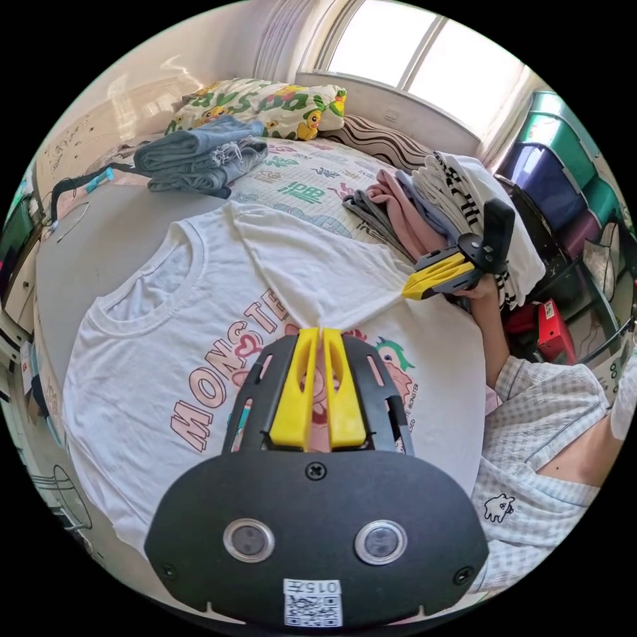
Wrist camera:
camera to the surface at (x=207, y=296) longer than camera to the surface at (x=204, y=355)?
Answer: Yes.
Next, the distance between the surface at (x=178, y=244) and the surface at (x=445, y=392). Round it.
Answer: Approximately 21 in.
Please report how much more distance separates the camera from the surface at (x=419, y=177) than from the surface at (x=445, y=392). Round it.
Answer: Depth difference is 3 in.
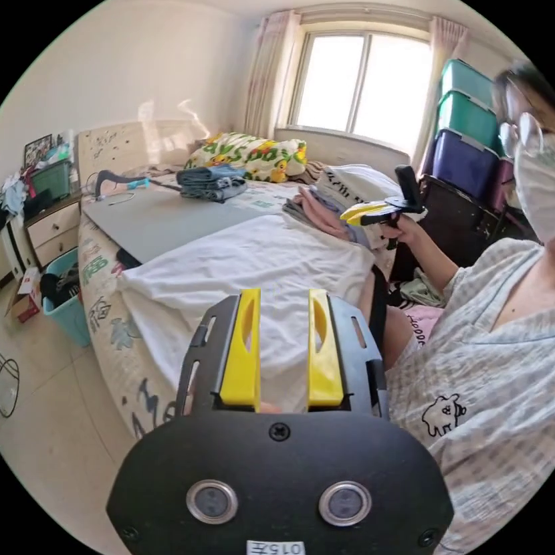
camera to the surface at (x=325, y=232) longer than camera to the surface at (x=180, y=331)?
Answer: Yes.
Next, the distance between the surface at (x=233, y=164) and the surface at (x=363, y=152). Round it.
Answer: Approximately 54 in.
